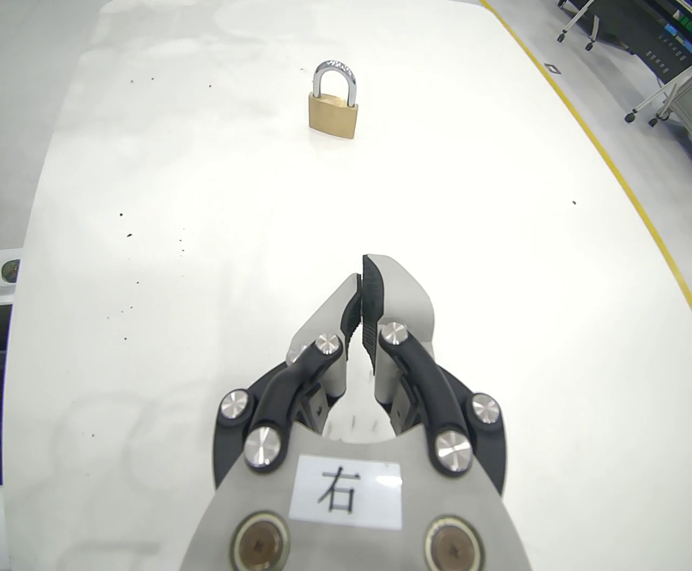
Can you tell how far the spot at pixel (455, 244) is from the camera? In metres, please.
0.220 metres
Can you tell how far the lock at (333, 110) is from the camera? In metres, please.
0.226 metres
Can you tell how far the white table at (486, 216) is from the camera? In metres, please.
0.238 metres
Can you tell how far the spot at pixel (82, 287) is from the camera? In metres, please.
0.171 metres
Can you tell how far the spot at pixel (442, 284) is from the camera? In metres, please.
0.204 metres
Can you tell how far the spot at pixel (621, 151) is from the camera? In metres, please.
1.607 metres
